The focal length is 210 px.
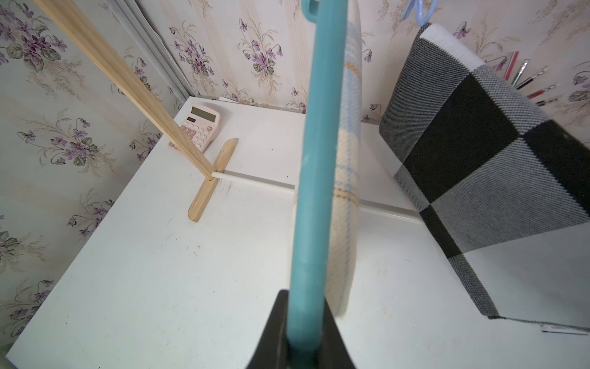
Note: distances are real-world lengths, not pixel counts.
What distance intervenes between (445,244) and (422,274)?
0.260 feet

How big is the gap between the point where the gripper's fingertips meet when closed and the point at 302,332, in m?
0.029

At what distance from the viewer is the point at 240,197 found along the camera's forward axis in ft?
1.597

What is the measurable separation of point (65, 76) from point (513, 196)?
31.04 inches

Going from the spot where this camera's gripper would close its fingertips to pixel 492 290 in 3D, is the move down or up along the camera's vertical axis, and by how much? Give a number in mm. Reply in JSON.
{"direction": "down", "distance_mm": 73}

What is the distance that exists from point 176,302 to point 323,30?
489 millimetres

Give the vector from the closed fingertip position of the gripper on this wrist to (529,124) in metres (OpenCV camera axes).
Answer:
(0.194, -0.097, 0.078)

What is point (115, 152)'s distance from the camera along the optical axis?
0.565 m

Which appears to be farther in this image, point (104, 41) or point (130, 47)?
point (130, 47)

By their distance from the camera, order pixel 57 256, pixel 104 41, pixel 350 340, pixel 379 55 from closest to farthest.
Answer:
pixel 104 41 → pixel 350 340 → pixel 379 55 → pixel 57 256

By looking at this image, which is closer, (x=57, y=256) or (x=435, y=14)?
(x=435, y=14)

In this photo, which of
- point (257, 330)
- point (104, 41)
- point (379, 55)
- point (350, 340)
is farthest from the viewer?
point (379, 55)

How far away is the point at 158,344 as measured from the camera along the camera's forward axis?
0.376m

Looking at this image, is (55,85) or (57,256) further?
(57,256)

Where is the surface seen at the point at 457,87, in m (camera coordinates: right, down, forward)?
(0.166, -0.093, 0.214)

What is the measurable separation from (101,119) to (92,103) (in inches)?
1.45

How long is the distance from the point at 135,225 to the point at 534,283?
0.688 meters

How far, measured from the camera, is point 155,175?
0.557m

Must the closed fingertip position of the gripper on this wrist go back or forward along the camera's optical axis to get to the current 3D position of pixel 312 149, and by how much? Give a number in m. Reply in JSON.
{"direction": "back", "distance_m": 0.026}

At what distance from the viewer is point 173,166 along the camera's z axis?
0.562 m

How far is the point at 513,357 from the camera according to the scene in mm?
303

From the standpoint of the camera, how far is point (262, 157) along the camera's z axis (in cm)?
53.1

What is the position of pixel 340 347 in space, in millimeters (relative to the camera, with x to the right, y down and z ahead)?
(13, 47, 64)

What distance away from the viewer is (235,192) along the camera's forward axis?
495 mm

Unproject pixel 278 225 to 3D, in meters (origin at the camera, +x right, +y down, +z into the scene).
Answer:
(-0.039, 0.083, 0.442)

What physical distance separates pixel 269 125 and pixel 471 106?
456 mm

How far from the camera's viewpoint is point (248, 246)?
43.0cm
